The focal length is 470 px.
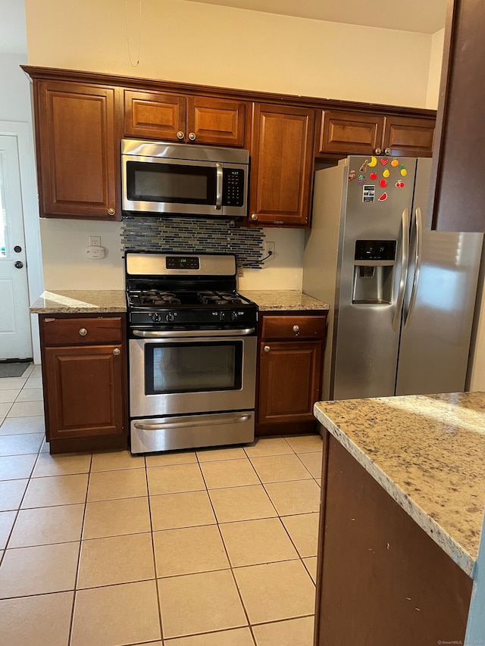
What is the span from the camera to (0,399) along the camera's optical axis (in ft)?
12.0

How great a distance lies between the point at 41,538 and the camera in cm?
208

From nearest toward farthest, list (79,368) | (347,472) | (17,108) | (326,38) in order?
(347,472)
(79,368)
(326,38)
(17,108)

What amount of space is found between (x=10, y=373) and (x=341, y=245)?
3.17 meters

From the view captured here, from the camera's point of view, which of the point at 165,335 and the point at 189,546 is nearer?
the point at 189,546

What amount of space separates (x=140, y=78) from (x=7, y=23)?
149 centimetres

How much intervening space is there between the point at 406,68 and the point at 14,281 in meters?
3.80

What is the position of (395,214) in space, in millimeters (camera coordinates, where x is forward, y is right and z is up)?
(2814, 910, 646)

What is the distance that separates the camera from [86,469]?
105 inches

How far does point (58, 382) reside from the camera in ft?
8.78

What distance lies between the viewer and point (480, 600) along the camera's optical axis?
61 cm

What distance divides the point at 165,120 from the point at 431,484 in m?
2.60

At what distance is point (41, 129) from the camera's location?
8.79 ft

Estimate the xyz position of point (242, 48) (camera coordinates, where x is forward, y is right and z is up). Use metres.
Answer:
(3.13, 0.00, 1.82)

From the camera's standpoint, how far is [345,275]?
2.85 meters

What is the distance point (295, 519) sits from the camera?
228 cm

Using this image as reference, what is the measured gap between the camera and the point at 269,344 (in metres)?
2.96

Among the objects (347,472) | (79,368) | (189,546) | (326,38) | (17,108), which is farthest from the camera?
(17,108)

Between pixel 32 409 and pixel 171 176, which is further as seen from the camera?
pixel 32 409

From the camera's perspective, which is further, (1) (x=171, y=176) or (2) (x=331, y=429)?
(1) (x=171, y=176)

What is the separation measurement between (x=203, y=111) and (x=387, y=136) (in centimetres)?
124

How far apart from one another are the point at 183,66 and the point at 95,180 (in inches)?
39.2

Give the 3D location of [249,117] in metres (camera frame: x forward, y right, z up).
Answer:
(2.93, 0.04, 1.27)
